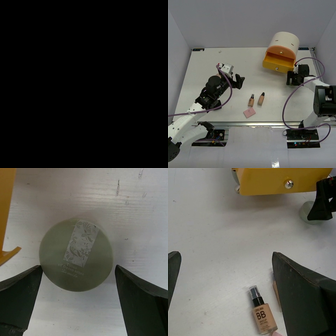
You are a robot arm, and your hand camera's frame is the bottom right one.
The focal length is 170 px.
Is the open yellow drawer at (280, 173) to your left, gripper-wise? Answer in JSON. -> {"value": false}
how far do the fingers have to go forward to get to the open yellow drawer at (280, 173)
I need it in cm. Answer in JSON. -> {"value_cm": 27.0}
